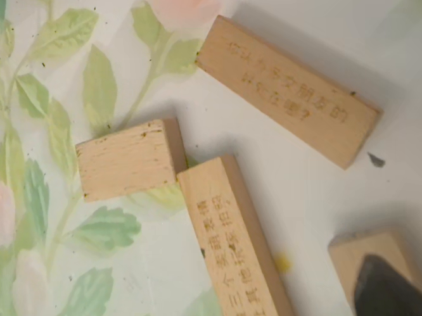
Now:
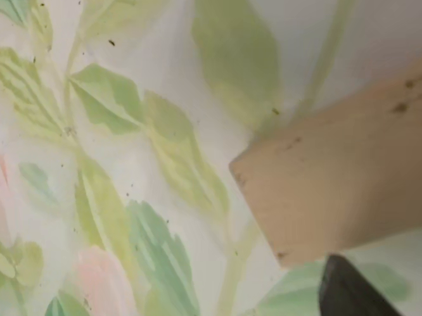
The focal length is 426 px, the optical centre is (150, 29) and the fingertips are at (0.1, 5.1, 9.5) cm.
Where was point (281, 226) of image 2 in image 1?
[88, 180]
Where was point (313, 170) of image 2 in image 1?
[106, 155]
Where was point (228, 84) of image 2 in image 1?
[91, 105]
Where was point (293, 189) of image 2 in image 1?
[97, 162]
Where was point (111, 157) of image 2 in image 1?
[25, 130]
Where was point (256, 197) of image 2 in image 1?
[82, 164]
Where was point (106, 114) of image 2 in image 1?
[29, 104]
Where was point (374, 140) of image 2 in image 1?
[131, 147]
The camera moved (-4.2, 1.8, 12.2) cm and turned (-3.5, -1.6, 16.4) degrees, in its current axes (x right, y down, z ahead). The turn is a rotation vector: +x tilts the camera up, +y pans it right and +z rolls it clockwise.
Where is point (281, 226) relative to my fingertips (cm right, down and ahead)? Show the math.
Match in image 1: (88, 180)
Lens distortion: small
Corrected for the turn = (88, 180) rotated by (3.5, 1.6, -16.4) degrees = (141, 161)
Shift in x = 141 - 281 = -140 px
Pixels from centre = 141 - 150 = -9 px
Depth = (focal length * move right - pixels from centre * move ahead) / shift = (426 * (-4.2) - (-9) * 12.2) / (-140) = (-1789.2 - (-109.8)) / (-140) = -1679.4 / (-140) = 12.0 cm
Right of the camera ≈ 3.7 cm
Down from the camera ≈ 5.2 cm
From the fingertips = (right, down, depth) - fingertips = (3.7, 5.2, 12.0) - (0.1, 5.1, 9.5) = (3.6, 0.1, 2.5) cm
Between the fingers? no
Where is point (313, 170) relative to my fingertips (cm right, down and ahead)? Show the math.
Match in image 1: (106, 155)
Lens distortion: small
Corrected for the turn = (106, 155) rotated by (3.5, 1.6, -16.4) degrees = (151, 133)
Shift in x = 151 - 313 = -162 px
Pixels from centre = 151 - 150 = 1 px
Depth = (focal length * move right - pixels from centre * move ahead) / shift = (426 * (-4.2) - 1 * 12.2) / (-162) = (-1789.2 - 12.2) / (-162) = -1801.4 / (-162) = 11.1 cm
Right of the camera ≈ 4.2 cm
Down from the camera ≈ 3.4 cm
From the fingertips = (right, down, depth) - fingertips = (4.2, 3.4, 11.1) - (0.1, 5.1, 9.5) = (4.1, -1.7, 1.6) cm
Between the fingers? no
